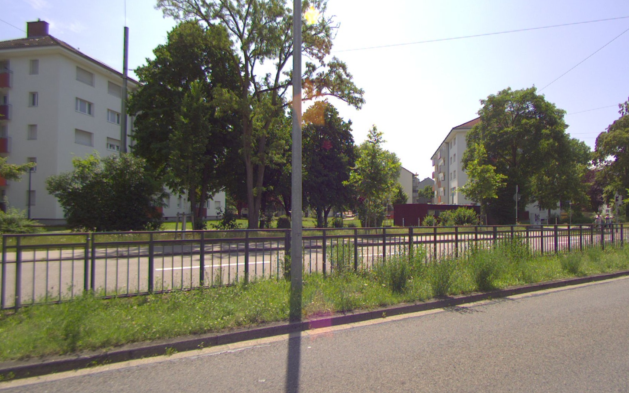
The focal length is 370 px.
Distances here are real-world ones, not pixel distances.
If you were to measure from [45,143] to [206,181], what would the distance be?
14.4 metres

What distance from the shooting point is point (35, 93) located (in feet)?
103

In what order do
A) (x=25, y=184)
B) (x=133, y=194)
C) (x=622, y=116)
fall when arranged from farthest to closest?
(x=622, y=116) → (x=25, y=184) → (x=133, y=194)

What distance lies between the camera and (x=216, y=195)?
5893cm

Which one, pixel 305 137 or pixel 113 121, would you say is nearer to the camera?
pixel 305 137

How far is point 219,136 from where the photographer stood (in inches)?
994

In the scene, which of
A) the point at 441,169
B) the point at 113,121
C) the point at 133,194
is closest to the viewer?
the point at 133,194

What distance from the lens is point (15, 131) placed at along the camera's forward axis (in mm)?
31831

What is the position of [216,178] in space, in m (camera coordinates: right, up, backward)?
(-7.74, 1.32, -29.20)

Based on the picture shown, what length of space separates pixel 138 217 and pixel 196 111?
6.39 meters

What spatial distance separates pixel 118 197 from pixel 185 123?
17.8 feet

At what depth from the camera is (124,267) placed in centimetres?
873

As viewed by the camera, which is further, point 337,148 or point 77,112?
point 77,112

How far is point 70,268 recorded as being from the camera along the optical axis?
8.62 meters

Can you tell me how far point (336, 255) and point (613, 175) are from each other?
62.9 meters

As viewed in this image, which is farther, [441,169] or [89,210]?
[441,169]

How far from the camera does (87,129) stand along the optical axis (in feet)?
113

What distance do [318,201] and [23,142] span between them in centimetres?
2559

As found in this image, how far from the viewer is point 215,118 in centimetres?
2292

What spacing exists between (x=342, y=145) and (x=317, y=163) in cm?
354

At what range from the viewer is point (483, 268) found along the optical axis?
20.7 feet

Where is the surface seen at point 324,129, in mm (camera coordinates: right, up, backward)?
(794, 5131, -29136)

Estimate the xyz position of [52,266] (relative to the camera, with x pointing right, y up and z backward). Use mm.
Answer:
(-6299, -1613, -9044)
